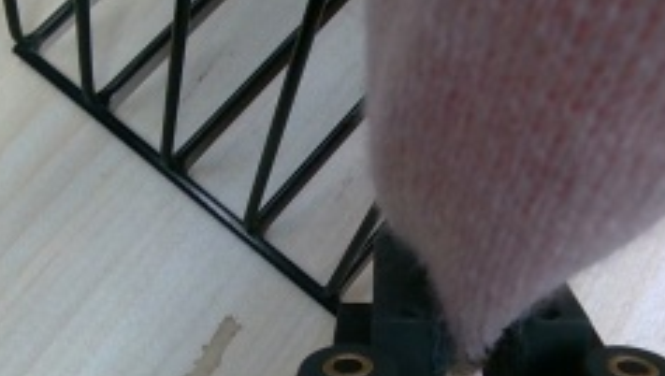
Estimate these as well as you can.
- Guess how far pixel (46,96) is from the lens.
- approx. 20.4cm
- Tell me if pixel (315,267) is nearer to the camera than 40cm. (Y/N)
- Y
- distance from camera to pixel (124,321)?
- approx. 18.3cm
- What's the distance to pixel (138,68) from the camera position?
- approx. 20.5cm
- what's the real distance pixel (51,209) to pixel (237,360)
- approx. 7.3cm
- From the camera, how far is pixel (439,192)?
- approx. 7.9cm
